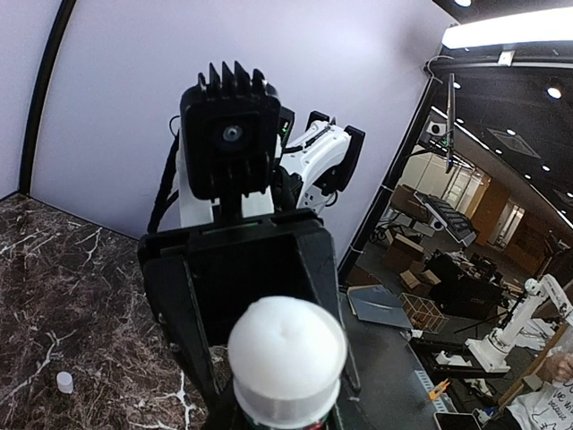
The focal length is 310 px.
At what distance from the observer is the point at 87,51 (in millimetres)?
619

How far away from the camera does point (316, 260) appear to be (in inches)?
5.56

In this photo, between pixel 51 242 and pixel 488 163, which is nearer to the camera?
pixel 51 242

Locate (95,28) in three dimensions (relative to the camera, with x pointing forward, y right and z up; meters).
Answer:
(0.599, -0.479, 0.490)

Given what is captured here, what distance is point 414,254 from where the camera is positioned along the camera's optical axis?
11.711ft

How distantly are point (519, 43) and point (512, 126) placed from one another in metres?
4.172

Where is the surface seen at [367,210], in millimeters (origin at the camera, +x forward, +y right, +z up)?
(853, 252, 15)

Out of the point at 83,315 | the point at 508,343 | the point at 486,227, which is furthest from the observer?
the point at 486,227

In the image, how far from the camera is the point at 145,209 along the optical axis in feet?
2.577

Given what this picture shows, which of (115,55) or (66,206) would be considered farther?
(66,206)

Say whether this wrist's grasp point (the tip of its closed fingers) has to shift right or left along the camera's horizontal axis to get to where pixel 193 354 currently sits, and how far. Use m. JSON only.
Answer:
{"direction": "left", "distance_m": 0.035}

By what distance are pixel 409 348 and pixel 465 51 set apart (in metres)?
0.786

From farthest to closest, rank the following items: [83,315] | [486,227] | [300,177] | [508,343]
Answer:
[486,227]
[508,343]
[83,315]
[300,177]

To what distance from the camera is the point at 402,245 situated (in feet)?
11.950

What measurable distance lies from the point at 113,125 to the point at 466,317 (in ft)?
13.079

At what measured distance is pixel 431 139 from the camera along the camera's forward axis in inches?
30.70

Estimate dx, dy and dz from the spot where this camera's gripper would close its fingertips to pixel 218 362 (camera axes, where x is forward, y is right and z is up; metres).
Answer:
(0.412, -0.112, -0.208)

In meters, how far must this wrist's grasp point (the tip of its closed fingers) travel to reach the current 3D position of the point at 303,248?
0.066

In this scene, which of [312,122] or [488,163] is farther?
[488,163]

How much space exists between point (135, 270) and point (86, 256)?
12.1 cm

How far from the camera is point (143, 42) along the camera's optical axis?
63.4 cm

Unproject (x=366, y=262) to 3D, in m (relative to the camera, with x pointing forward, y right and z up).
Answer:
(3.576, 1.053, -0.549)

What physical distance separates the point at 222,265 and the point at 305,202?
0.393 metres

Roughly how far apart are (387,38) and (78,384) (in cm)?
97.8

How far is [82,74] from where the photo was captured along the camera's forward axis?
0.640 metres

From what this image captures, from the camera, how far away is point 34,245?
527 millimetres

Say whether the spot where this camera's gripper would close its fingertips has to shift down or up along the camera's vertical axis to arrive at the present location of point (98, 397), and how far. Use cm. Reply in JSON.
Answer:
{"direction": "down", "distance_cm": 20.3}
